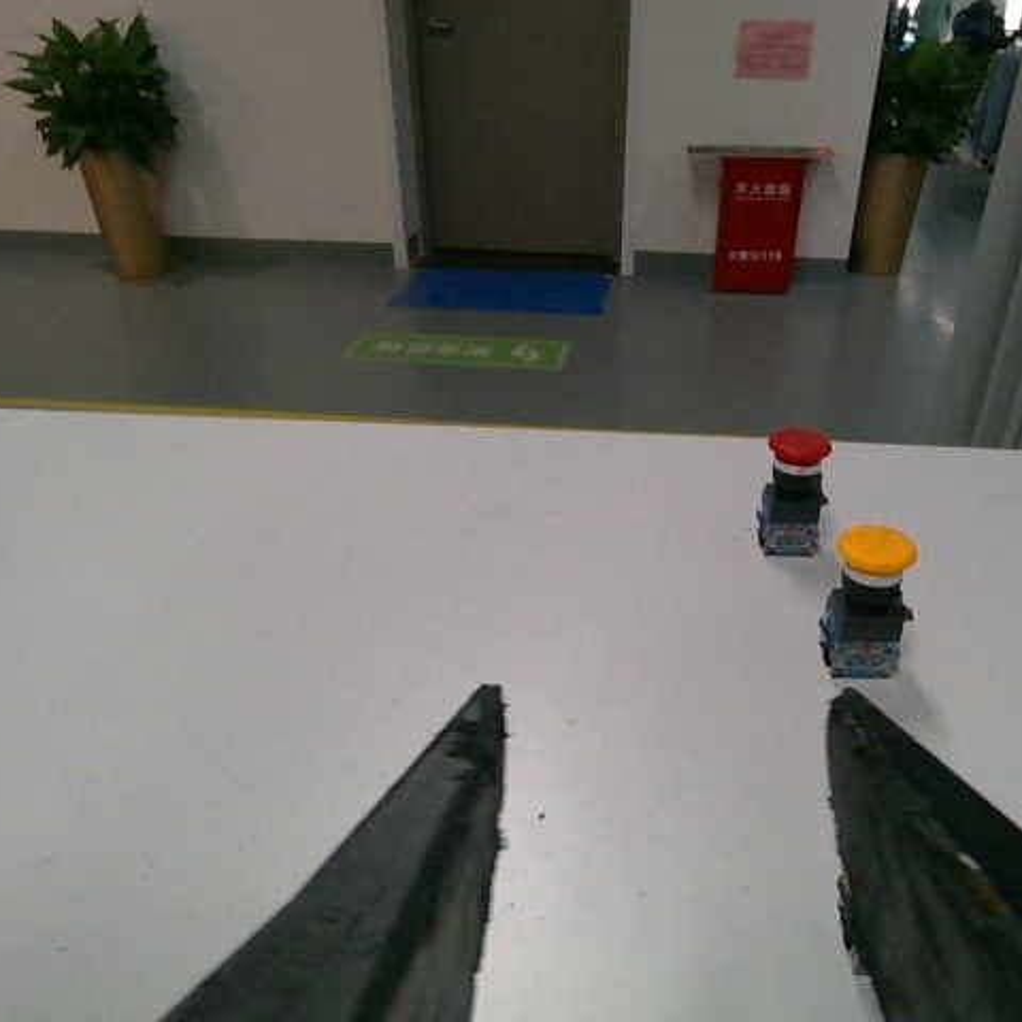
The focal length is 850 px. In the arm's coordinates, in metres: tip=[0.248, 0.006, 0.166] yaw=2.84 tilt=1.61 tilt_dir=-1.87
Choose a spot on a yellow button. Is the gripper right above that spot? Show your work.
Yellow button: at (871, 603)
Going straight down, the gripper lands: below the picture
Offset right in the picture: about 0.127 m
Offset up in the picture: about 0.267 m
Picture right, in the arm's axes = (cos(yaw), sin(yaw)) = (cos(2.84), sin(2.84)) = (-0.955, 0.297)
Picture up, in the arm's axes = (-sin(yaw), cos(yaw)) = (-0.297, -0.955)
Move = offset right * picture right + offset up * picture up = 0.127 * (-0.955, 0.297) + 0.267 * (-0.297, -0.955) = (-0.201, -0.217) m
Goal = tip + move = (0.248, 0.006) + (-0.201, -0.217) = (0.047, -0.211) m
Distance to move = sqrt((-0.201)^2 + (-0.217)^2) = 0.296 m
Lined up (within 0.02 m)? 0.296 >= 0.02, so no
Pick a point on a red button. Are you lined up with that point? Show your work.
Red button: at (793, 490)
Going straight down, the gripper lands: below the picture
Offset right in the picture: about 0.114 m
Offset up in the picture: about 0.383 m
Picture right, in the arm's axes = (cos(yaw), sin(yaw)) = (cos(2.84), sin(2.84)) = (-0.955, 0.297)
Picture up, in the arm's axes = (-sin(yaw), cos(yaw)) = (-0.297, -0.955)
Move = offset right * picture right + offset up * picture up = 0.114 * (-0.955, 0.297) + 0.383 * (-0.297, -0.955) = (-0.223, -0.332) m
Goal = tip + move = (0.248, 0.006) + (-0.223, -0.332) = (0.025, -0.326) m
Distance to move = sqrt((-0.223)^2 + (-0.332)^2) = 0.400 m
Lined up (within 0.02 m)? 0.400 >= 0.02, so no
